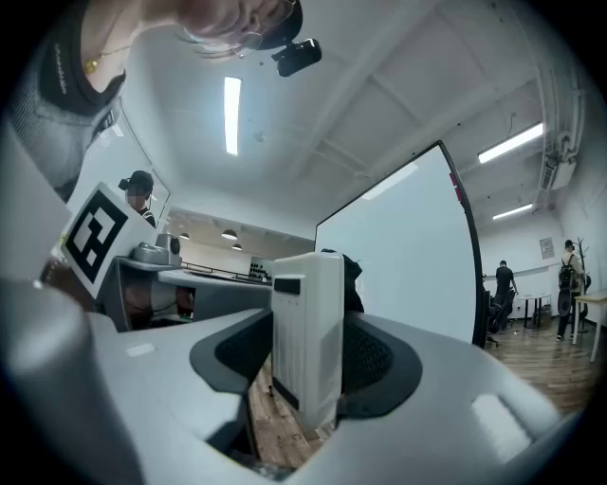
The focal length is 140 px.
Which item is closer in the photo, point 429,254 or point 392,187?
point 429,254

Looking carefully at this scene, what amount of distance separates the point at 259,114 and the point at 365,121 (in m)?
1.859

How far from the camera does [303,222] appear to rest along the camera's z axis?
3805mm

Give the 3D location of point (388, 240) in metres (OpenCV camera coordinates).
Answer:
(0.409, -0.007, 0.627)

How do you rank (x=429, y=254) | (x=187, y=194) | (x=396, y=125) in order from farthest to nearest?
(x=187, y=194), (x=396, y=125), (x=429, y=254)

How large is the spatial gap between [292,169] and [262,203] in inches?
43.80

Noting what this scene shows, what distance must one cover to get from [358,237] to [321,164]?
8.960ft

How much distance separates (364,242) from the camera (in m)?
0.785

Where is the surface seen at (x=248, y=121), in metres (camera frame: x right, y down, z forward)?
(-1.007, -2.189, 2.052)

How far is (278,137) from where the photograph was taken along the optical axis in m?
2.402

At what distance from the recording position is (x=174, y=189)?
2681mm

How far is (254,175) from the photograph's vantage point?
3223 mm

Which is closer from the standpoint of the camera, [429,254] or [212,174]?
[429,254]

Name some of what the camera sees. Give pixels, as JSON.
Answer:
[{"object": "white plastic block eraser", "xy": [306, 304]}]

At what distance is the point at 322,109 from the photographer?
1829mm

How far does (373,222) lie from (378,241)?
12.1 centimetres

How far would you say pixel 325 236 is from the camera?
1235 millimetres

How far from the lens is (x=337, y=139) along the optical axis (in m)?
2.404
